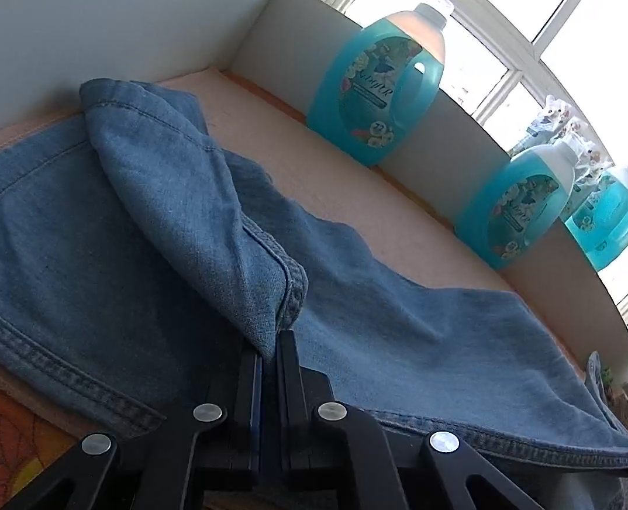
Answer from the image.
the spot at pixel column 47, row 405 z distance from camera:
9.2 centimetres
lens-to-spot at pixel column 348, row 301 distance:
24.0 centimetres
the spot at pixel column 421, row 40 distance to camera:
45.6 centimetres
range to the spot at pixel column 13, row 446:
7.6 centimetres
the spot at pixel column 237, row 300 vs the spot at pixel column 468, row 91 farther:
The spot at pixel column 468, row 91
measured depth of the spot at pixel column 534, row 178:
53.8 centimetres
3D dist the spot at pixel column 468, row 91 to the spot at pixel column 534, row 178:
82.8 centimetres
